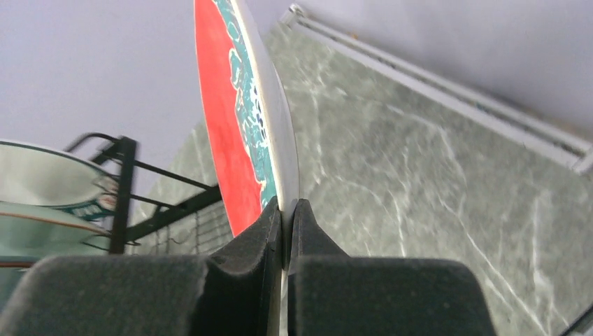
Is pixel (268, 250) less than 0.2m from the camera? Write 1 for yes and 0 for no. 1
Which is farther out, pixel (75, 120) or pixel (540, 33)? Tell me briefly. Pixel (75, 120).
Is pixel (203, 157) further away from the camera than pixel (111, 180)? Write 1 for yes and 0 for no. 1
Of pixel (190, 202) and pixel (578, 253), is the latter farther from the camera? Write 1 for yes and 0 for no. 0
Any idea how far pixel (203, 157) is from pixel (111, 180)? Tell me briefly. Somewhere around 0.351m.
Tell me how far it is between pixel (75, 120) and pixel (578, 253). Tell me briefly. The distance is about 0.809m.
